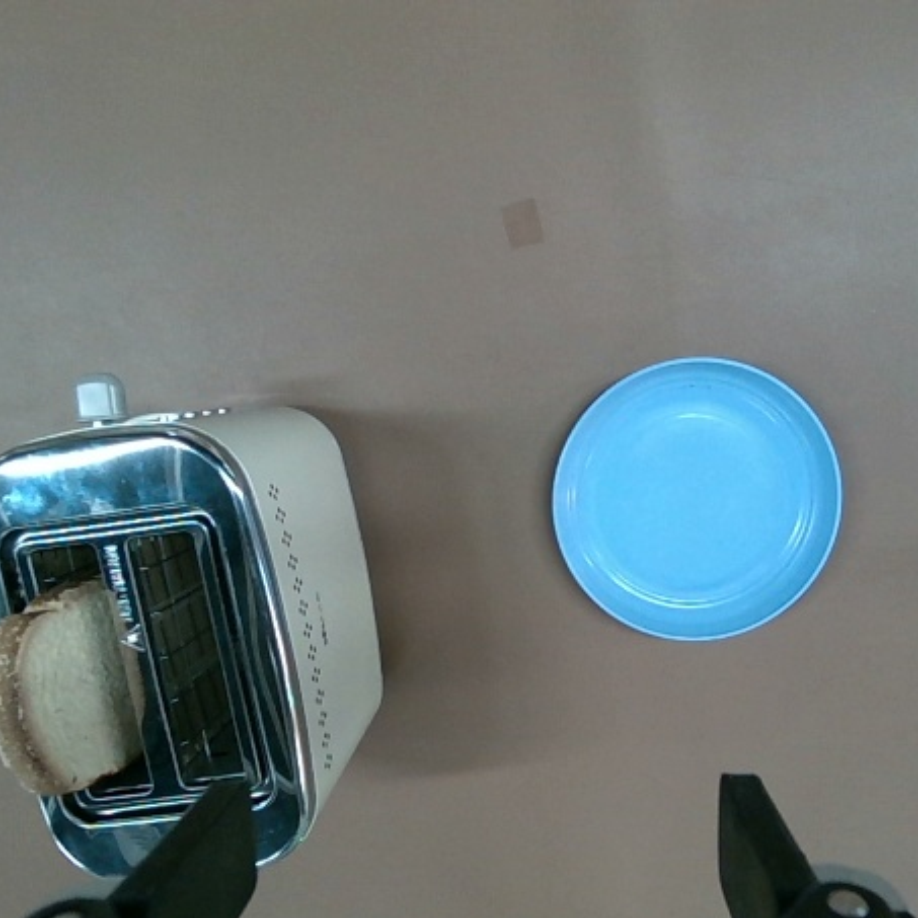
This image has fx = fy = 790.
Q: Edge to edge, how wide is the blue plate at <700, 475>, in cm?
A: 20.0 cm.
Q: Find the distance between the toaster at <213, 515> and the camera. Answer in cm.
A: 39.1 cm.
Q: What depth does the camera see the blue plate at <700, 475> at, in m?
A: 0.555 m.
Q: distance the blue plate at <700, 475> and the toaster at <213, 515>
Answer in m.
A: 0.321 m.
